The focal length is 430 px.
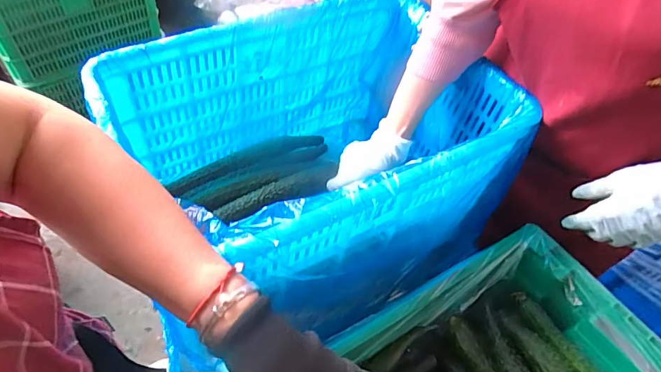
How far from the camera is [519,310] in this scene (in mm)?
626

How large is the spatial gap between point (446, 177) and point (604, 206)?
0.178 metres

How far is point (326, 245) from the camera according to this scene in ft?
1.688

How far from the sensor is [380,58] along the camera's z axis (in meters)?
0.763

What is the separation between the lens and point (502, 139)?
52.6 cm

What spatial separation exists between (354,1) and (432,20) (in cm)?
15.2

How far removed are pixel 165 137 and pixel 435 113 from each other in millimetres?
432

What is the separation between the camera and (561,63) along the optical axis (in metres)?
0.498

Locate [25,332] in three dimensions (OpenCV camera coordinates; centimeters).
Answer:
(-14.0, 6.8, 18.9)

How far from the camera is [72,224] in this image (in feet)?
0.871

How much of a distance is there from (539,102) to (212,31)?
0.429 meters

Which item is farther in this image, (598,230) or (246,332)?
(598,230)

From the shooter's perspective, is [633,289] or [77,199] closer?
[77,199]

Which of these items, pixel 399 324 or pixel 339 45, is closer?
pixel 399 324

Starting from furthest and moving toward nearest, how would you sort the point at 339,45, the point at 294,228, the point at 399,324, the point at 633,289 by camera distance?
the point at 633,289 > the point at 339,45 > the point at 399,324 > the point at 294,228

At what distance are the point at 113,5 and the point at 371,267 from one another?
1.097 metres

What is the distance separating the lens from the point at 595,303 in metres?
0.579

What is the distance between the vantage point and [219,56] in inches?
24.23

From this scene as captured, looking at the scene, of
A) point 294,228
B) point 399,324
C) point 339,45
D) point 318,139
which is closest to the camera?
point 294,228

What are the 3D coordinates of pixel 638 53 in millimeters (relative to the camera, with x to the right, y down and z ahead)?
(278, -120, 411)

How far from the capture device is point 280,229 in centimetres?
41.5

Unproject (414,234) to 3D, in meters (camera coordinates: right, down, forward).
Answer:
(0.118, 0.069, 0.625)

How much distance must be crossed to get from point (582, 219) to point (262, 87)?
19.29 inches
